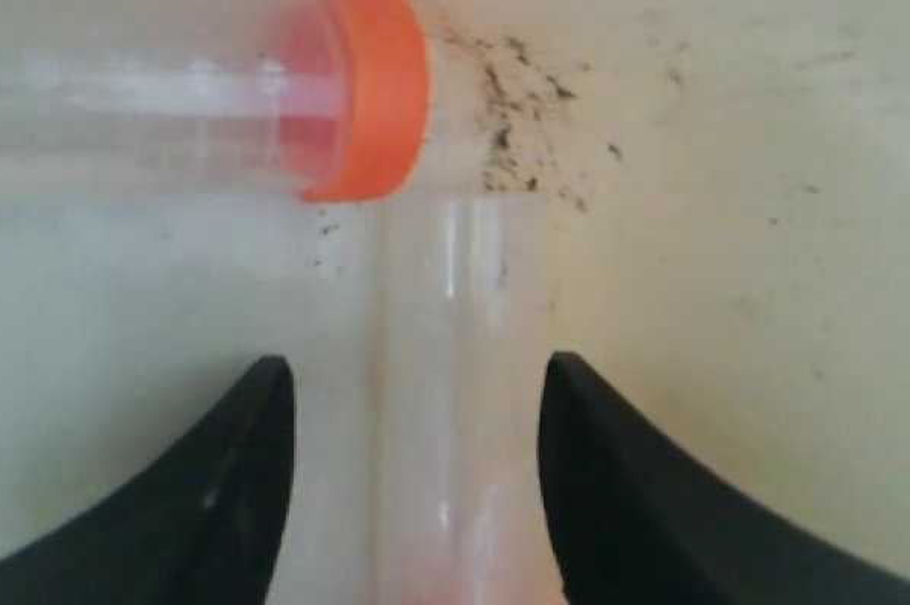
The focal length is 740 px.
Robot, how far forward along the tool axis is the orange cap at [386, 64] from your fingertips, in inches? 0.2 inches
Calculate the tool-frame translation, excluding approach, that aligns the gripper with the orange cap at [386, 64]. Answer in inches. Left: 0.2 inches / up: 2.1 inches
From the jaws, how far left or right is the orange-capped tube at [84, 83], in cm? Left: 4.2 centimeters
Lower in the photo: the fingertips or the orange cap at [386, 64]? The fingertips
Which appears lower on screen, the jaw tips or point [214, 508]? Point [214, 508]
